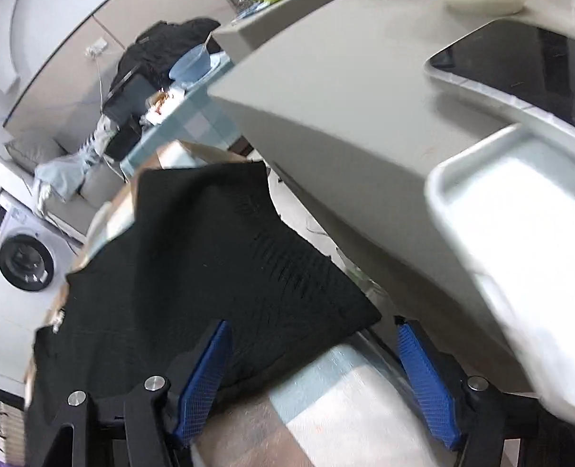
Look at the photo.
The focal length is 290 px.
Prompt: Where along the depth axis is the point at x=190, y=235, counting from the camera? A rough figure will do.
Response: about 266mm

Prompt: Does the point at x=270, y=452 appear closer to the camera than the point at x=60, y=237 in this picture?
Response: yes

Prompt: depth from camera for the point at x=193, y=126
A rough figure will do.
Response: about 1114mm

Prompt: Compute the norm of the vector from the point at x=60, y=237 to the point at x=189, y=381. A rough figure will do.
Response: about 2953mm

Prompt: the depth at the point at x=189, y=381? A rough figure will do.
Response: about 77mm

